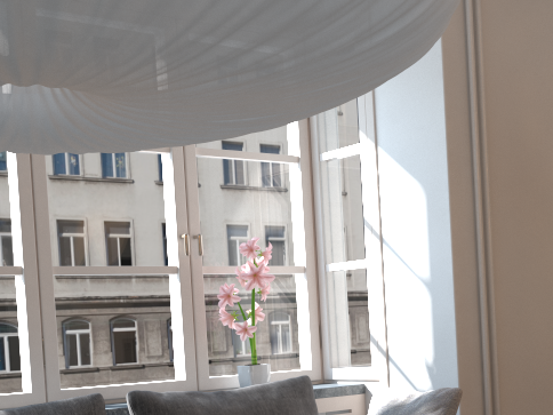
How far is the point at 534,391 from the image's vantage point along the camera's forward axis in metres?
4.38

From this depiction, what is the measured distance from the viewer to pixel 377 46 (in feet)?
5.38

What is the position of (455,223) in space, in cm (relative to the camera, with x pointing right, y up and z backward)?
(75, -6, -422)

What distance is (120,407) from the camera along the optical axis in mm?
3976

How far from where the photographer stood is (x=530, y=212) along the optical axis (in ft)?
14.7

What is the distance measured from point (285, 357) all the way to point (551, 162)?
161 ft

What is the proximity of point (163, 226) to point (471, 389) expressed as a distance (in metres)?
50.2

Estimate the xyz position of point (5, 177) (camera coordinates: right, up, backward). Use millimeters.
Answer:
(-13553, 1337, -53609)

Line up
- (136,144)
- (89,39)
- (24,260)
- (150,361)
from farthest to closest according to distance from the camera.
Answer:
(150,361) > (24,260) > (136,144) > (89,39)

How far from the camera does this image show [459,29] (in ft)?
14.3

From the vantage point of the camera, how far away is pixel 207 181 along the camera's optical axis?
5446cm

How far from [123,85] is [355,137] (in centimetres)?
5147

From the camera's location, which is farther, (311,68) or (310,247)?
(310,247)

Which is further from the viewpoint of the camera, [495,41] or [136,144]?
[495,41]

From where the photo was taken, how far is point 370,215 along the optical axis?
4636 millimetres

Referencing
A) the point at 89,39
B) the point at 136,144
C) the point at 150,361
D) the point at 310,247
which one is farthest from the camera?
the point at 150,361

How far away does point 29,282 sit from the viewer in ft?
13.6

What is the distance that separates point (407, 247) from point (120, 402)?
140cm

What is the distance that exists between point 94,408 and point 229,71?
231cm

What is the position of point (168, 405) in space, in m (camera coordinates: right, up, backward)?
(-0.40, -0.73, -3.74)

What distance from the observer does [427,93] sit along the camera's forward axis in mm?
4361

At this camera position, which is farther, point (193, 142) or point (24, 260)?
point (24, 260)

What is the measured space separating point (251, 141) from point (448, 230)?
50881 millimetres
